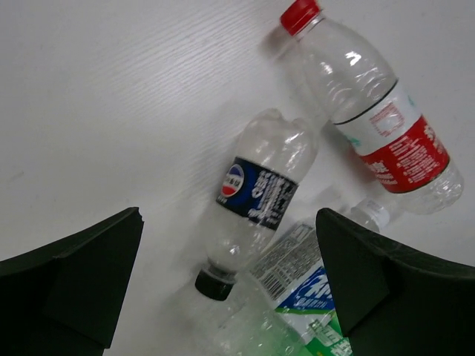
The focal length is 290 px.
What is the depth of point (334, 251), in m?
0.12
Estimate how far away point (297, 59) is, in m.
0.27
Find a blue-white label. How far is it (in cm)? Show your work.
Pixel: (256, 193)
Opposite edges: (225, 178), (287, 207)
Span in pixels = √((287 − 225)² + (207 − 178)²) = 68 px
Real span ≈ 5.3 cm
Depth = focal length × real span ÷ span in pixels = 290 × 5.3 ÷ 68 = 22.6 cm
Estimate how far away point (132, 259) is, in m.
0.14
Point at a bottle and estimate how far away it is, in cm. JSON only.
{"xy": [360, 93], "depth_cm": 23.5}
